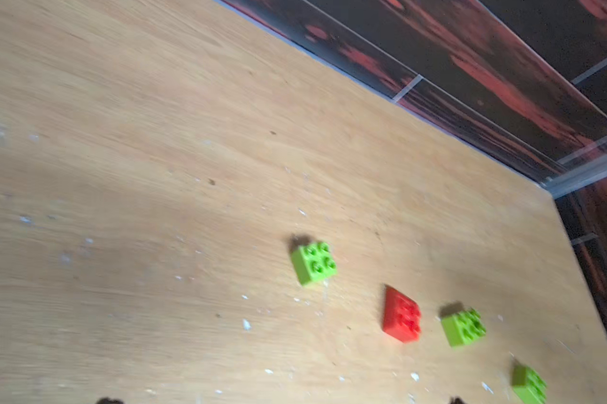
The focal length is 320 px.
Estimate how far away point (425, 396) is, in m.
0.331
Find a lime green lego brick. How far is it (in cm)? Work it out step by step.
Location: (311, 259)
Opposite edges: (294, 268), (330, 255)
Span in the image = √((330 − 294)² + (268 − 255)²) = 38 px
Actual span ≈ 3.6 cm
Distance = focal length × actual span ÷ span in the image = 320 × 3.6 ÷ 38 = 30.3 cm
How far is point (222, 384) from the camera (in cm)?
23.8
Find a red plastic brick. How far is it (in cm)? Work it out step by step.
Location: (401, 311)
Opposite edges: (384, 313), (420, 316)
Span in the image = √((420 − 384)² + (316 − 313)²) = 36 px
Actual span ≈ 4.0 cm
Distance = focal length × actual span ÷ span in the image = 320 × 4.0 ÷ 36 = 35.6 cm
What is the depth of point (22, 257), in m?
0.206
